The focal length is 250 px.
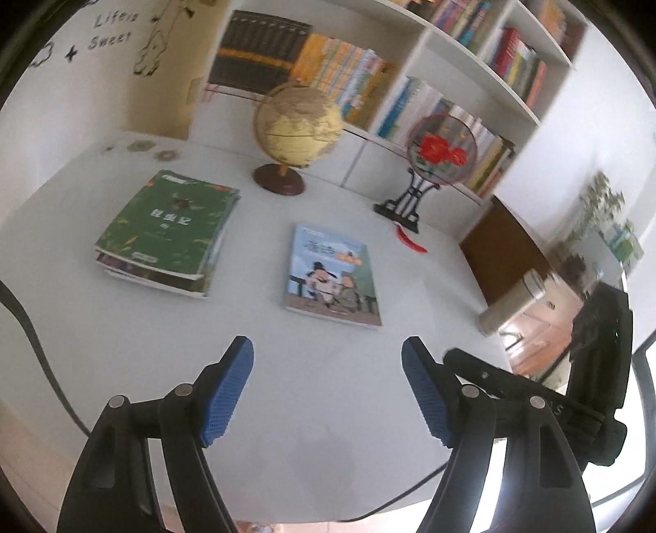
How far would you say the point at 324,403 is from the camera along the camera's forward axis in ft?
0.966

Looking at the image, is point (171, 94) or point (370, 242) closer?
point (370, 242)

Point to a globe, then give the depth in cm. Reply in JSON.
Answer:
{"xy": [297, 123], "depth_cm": 42.8}

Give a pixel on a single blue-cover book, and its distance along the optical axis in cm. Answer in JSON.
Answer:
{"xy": [330, 275], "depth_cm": 44.8}

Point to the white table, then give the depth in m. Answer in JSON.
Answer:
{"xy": [328, 390], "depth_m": 0.310}

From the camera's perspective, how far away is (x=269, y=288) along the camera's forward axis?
38.4cm

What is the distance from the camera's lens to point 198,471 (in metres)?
0.041

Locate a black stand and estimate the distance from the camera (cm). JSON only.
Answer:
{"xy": [411, 197], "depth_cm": 67.4}

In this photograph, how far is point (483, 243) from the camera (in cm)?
75.5

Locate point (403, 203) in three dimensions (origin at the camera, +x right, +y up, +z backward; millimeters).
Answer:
(236, 209, -718)

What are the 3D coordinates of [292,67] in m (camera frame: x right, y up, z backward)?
(-0.087, 0.536, -0.489)

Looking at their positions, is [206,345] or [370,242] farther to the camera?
[370,242]

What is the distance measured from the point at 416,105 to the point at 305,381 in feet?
2.436

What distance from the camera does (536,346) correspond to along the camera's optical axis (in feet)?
2.725

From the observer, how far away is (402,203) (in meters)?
0.716

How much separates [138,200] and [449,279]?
0.736 m

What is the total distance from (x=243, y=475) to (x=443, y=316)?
1.611 ft

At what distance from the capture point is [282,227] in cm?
49.5

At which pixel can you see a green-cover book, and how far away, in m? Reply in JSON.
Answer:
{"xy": [168, 222], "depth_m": 0.310}

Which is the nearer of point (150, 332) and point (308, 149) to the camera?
point (150, 332)

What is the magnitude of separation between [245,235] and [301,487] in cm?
40.5

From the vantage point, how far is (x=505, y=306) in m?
0.492
